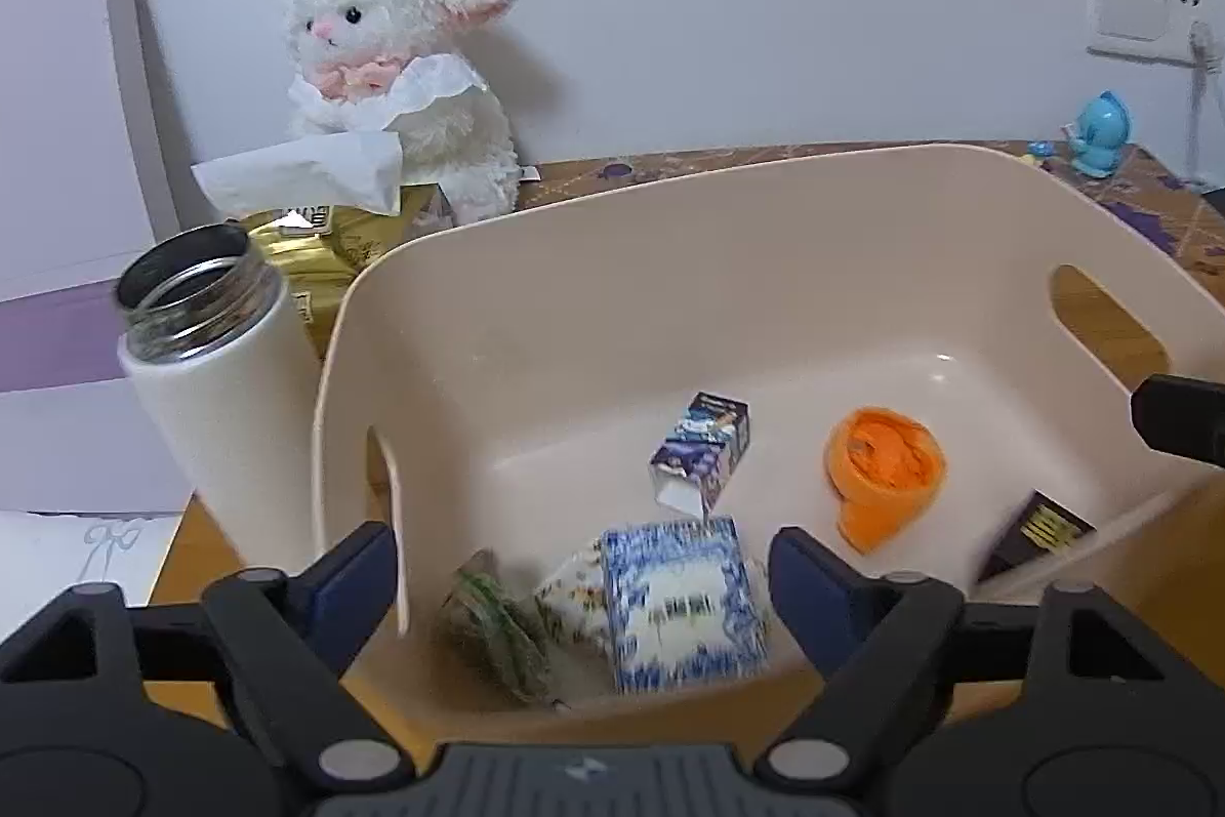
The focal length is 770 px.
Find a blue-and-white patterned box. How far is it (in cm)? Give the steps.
Location: (683, 614)
Opposite edges: (607, 614), (753, 593)
Size in pixels = sqrt((753 - 607)^2 + (614 - 593)^2) = 148 px
True size ≈ 4.6 cm
Depth = focal length * true size / size in pixels = 770 * 4.6 / 148 = 23.9 cm
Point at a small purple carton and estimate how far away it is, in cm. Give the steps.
Location: (698, 448)
Opposite edges: (667, 507), (730, 399)
Size in pixels = sqrt((730 - 667)^2 + (507 - 399)^2) = 125 px
True size ≈ 5.3 cm
Depth = focal length * true size / size in pixels = 770 * 5.3 / 125 = 32.6 cm
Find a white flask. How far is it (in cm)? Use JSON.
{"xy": [213, 405], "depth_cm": 21.3}
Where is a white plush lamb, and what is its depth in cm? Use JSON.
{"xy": [391, 75], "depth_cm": 42.8}
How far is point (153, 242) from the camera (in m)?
0.503
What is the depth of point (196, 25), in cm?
49.6
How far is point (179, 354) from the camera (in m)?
0.204
